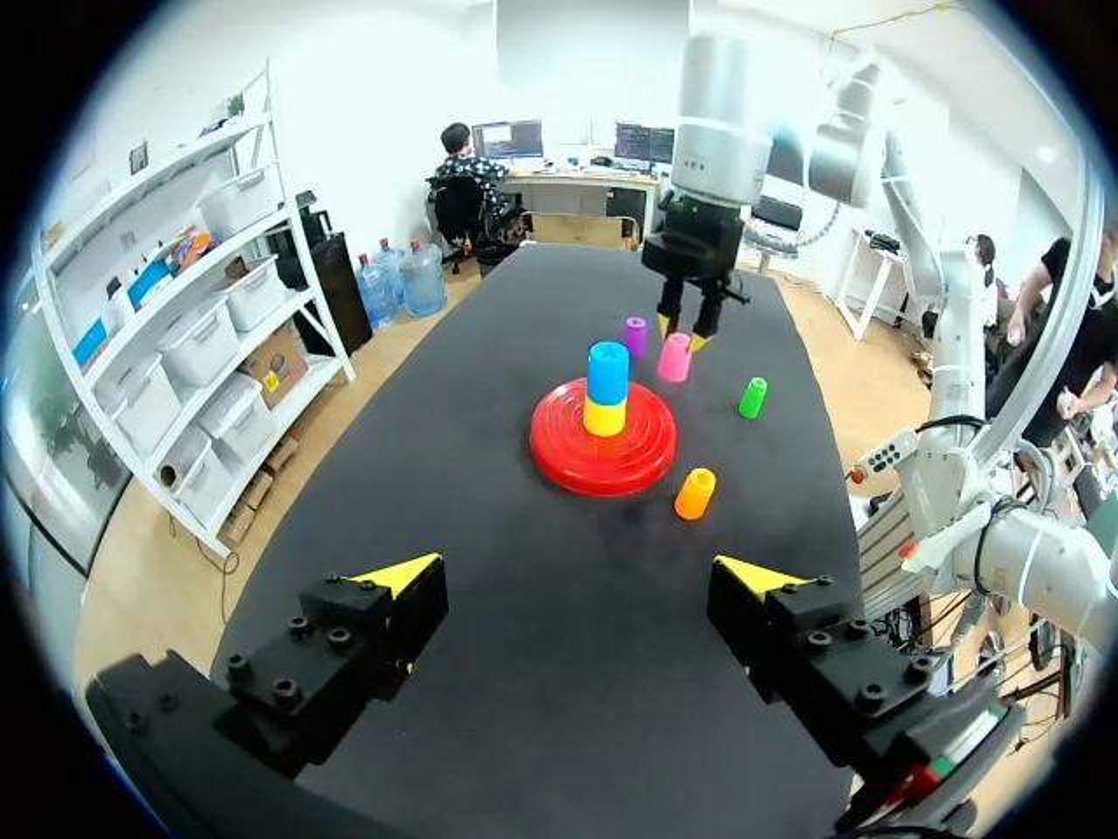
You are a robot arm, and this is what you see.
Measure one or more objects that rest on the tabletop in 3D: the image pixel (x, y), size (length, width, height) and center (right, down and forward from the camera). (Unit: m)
orange cup: [692, 500], [0.029, 0.029, 0.051], [0.134, 0.077, 0.342] m

